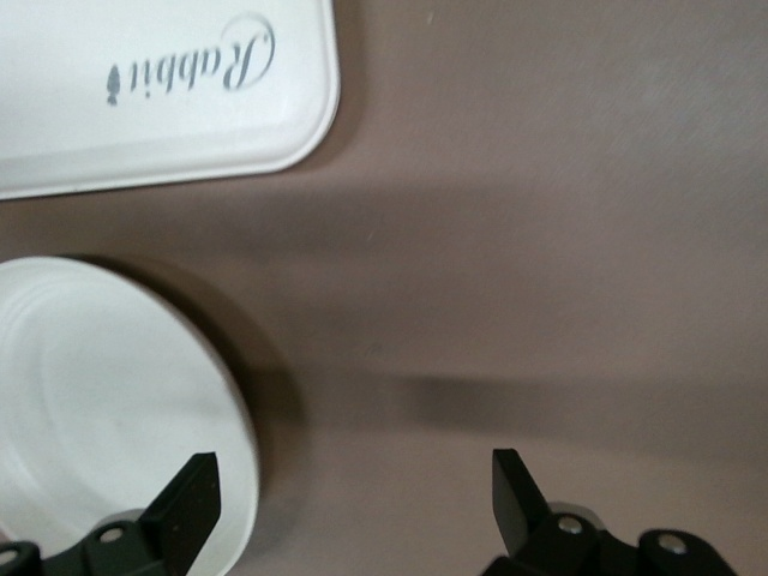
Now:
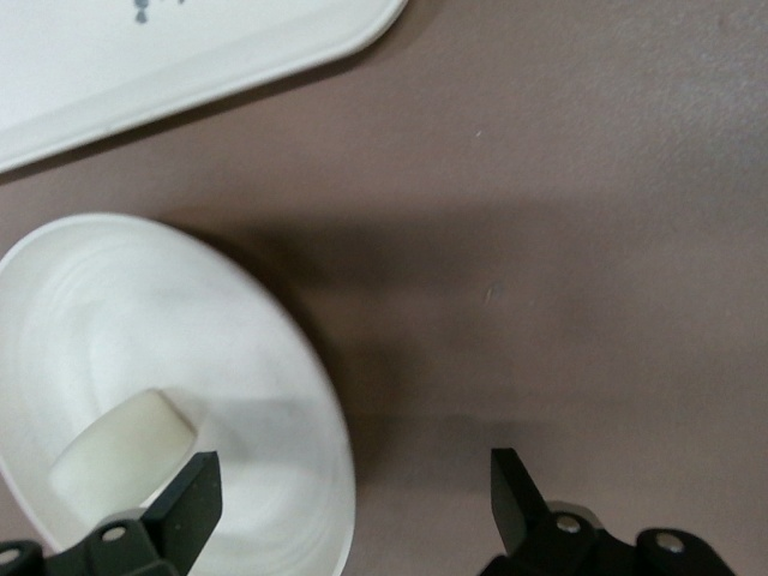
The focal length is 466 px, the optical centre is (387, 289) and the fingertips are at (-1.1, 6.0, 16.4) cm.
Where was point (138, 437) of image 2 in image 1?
[89, 445]
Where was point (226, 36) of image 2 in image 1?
[181, 129]
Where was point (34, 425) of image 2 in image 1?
out of view
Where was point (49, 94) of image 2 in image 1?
[24, 142]
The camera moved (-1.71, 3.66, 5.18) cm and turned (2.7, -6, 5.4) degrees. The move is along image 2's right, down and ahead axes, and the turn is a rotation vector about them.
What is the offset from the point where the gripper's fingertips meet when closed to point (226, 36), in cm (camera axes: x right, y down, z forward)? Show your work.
In image 1: (181, 129)
Lens distortion: small
Without the rotation = (181, 129) rotated by (-2.7, 6, -5.4) degrees = (227, 176)
Shift in y = 176 - 36 = 140 px
Pixels from centre = 176 - 289 = -113 px
Depth = (focal length * move down - pixels from centre * move ahead) / shift = (466 * 3.66 - (-113) * 5.18) / 140 = (1705.56 - (-585.34)) / 140 = 2290.9 / 140 = 16.4 cm
Right of the camera = (x - centre x) * depth / focal length = (226 - 387) * 16.4 / 466 = -5.7 cm
Down from the camera = (y - centre y) * depth / focal length = (36 - 289) * 16.4 / 466 = -8.9 cm
Offset = (right, down, depth) - fingertips = (-5.7, -8.9, 16.4) - (-1.1, 6.0, 16.4) = (-4.6, -14.9, 0.0) cm
Is that point where the fingertips would close? no
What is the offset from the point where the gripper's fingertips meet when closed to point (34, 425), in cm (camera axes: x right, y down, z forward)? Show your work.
In image 1: out of view, so can't triangulate
Depth ~ 23.7 cm
Right of the camera ~ -18.2 cm
Down from the camera ~ 7.0 cm
Offset = (right, down, depth) - fingertips = (-18.2, 7.0, 23.7) - (-1.1, 6.0, 16.4) = (-17.1, 1.0, 7.3) cm
Is that point where the fingertips would close? no
